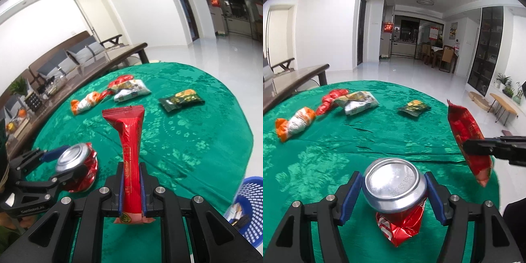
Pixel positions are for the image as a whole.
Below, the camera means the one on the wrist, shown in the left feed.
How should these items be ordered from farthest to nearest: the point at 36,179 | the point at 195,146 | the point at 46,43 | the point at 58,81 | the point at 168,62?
1. the point at 46,43
2. the point at 58,81
3. the point at 168,62
4. the point at 36,179
5. the point at 195,146

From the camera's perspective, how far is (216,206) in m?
0.099

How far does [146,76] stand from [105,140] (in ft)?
0.845

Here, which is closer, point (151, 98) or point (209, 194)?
point (209, 194)

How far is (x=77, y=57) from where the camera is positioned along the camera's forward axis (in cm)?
170.5

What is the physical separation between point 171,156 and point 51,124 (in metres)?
0.483

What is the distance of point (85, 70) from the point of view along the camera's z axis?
0.785 metres

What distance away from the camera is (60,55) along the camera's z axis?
61.25 inches

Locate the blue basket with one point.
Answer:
(261, 204)

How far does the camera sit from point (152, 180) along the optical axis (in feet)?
0.287

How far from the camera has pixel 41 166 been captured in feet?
0.930

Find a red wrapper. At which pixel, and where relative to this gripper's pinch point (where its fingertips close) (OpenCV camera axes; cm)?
(131, 154), offset (0.0, -2.1, -2.8)

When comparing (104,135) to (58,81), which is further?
(58,81)

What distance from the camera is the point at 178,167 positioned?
15.4 centimetres

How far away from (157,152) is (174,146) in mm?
27

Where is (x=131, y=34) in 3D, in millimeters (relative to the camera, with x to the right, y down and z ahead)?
(-6, -2319, 2311)

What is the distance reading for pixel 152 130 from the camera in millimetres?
221

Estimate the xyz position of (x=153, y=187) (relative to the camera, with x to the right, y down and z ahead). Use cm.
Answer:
(1.6, 3.9, 8.0)

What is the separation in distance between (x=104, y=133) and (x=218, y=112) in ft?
0.779
